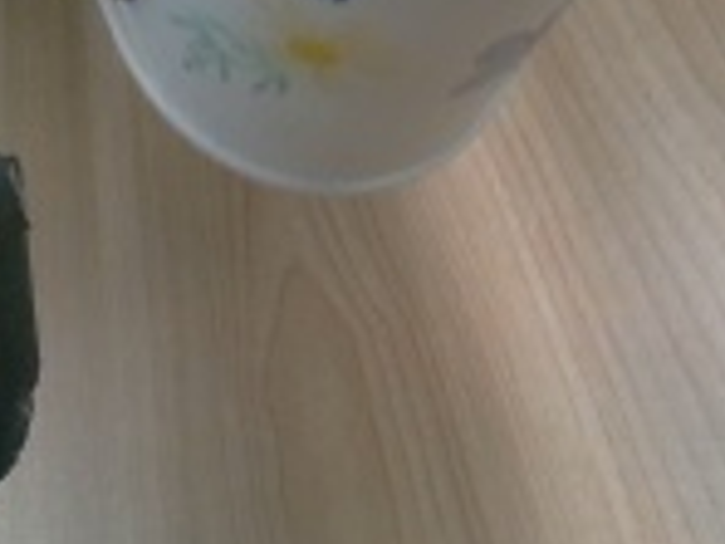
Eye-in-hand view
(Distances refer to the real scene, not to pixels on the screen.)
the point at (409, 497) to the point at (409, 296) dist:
4.6 cm
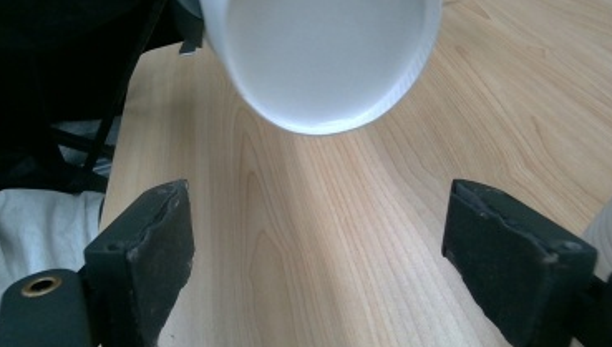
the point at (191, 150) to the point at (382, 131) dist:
16.8 cm
